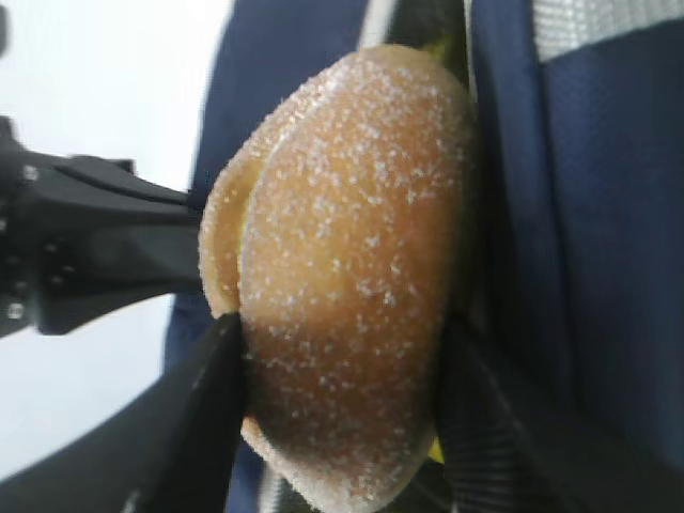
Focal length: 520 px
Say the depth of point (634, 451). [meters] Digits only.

0.068

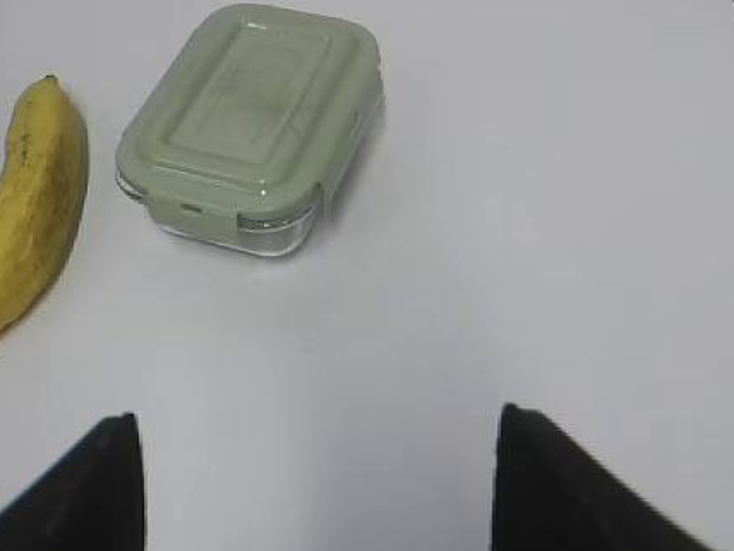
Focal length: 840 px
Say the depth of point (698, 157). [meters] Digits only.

0.456

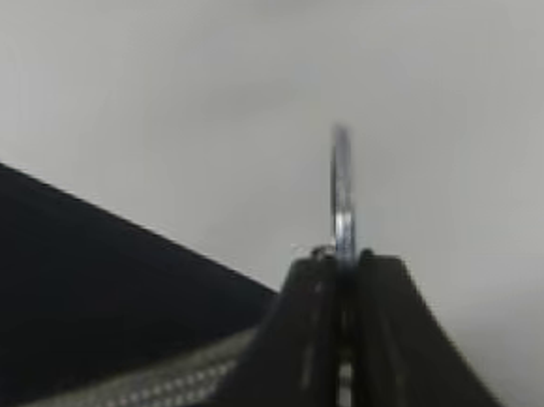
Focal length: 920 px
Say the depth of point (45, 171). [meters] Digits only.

0.389

